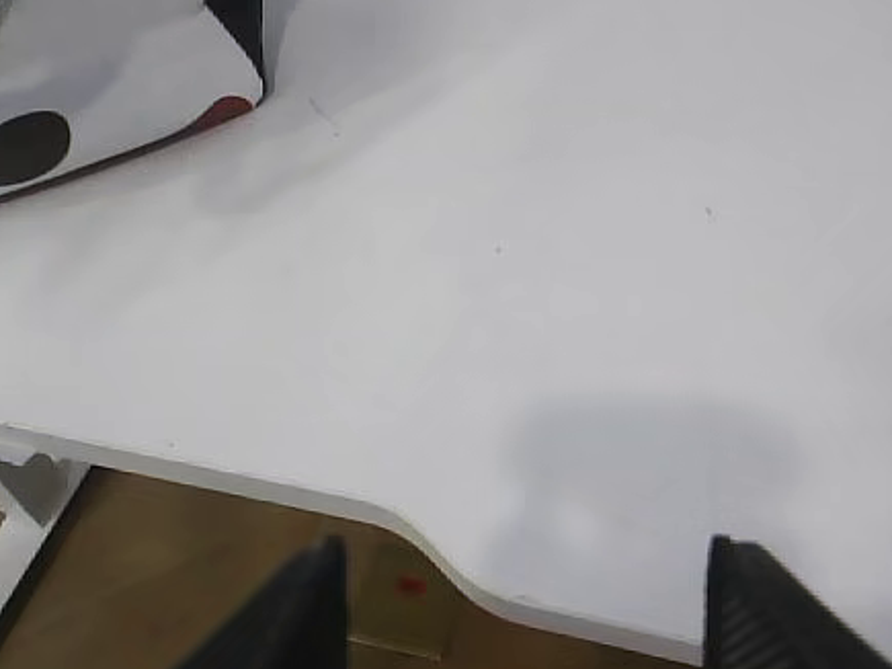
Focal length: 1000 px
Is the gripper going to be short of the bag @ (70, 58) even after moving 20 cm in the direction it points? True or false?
true
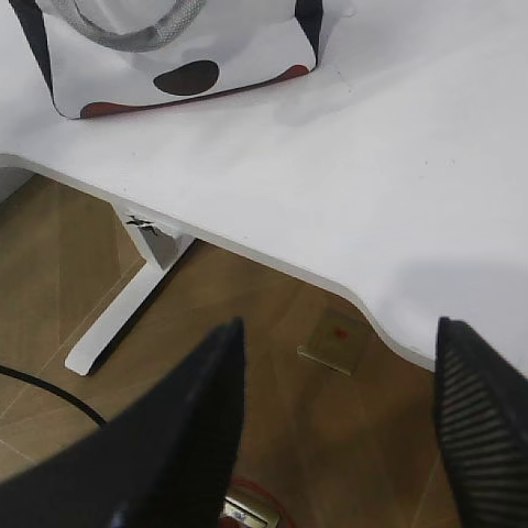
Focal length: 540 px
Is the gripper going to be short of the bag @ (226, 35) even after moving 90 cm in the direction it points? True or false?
false
